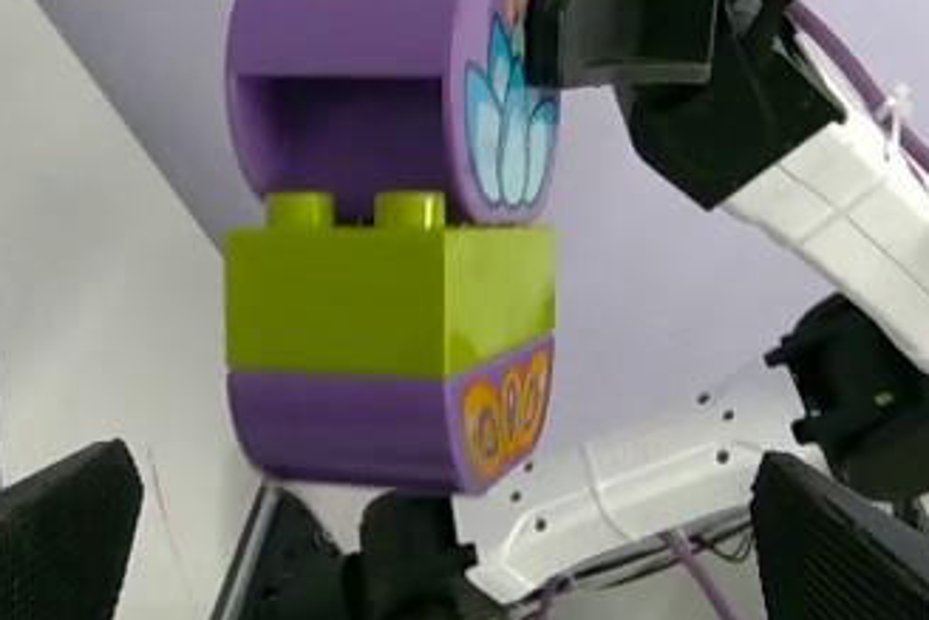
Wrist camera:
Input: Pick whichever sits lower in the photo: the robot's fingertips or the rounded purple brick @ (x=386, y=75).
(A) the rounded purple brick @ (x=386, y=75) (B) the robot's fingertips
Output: (B) the robot's fingertips
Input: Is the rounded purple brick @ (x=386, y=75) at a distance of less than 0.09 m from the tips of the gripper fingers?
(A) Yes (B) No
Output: (A) Yes
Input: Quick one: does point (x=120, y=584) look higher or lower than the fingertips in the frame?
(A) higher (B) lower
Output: (B) lower
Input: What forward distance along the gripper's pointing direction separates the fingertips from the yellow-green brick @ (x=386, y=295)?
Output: 1.2 cm
